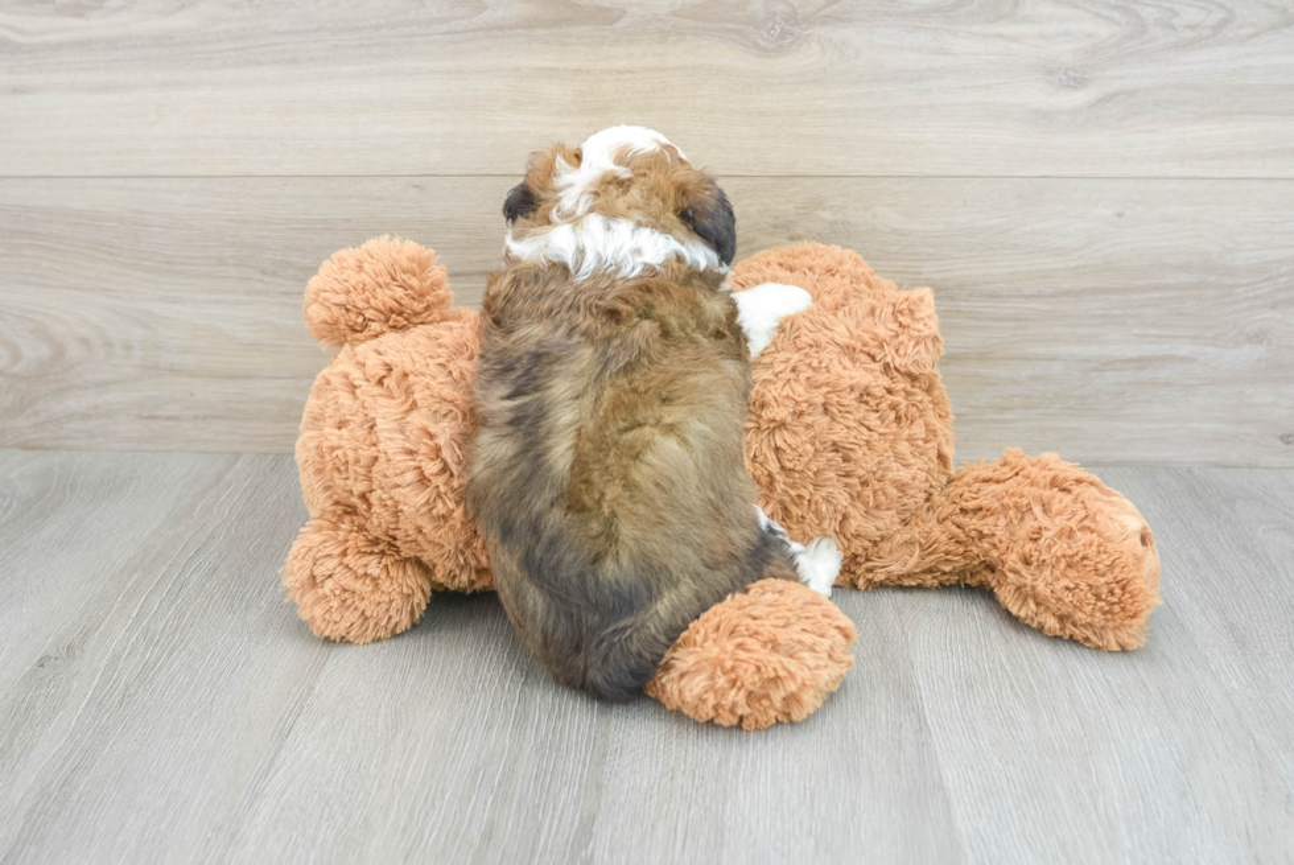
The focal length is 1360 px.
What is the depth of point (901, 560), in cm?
66.5
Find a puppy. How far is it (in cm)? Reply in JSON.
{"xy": [622, 412], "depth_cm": 57.5}
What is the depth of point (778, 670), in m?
0.557
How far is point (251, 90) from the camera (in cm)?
73.7
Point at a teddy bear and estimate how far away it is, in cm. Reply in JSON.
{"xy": [799, 461], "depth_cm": 63.0}
